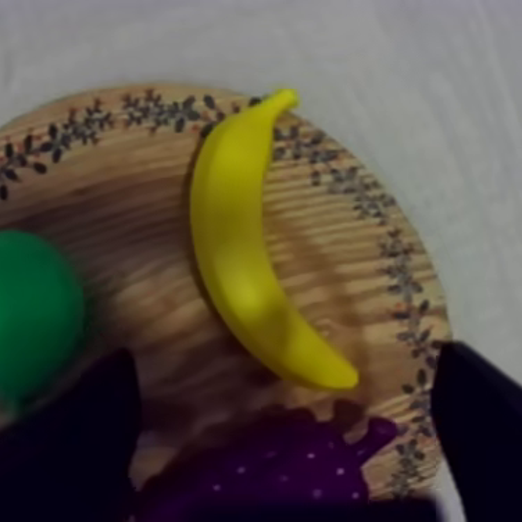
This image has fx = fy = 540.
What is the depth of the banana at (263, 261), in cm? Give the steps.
Actual size ≈ 13.5 cm
Opposite edges: (232, 115), (290, 380)
Size in the image = √((290 - 232)² + (380 - 115)²) = 271 px
Distance from the camera = focal length · actual size / size in the image = 540 · 13.5 / 271 = 26.9 cm
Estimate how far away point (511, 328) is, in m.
0.320
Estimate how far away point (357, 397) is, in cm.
29.0
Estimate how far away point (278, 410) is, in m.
0.284
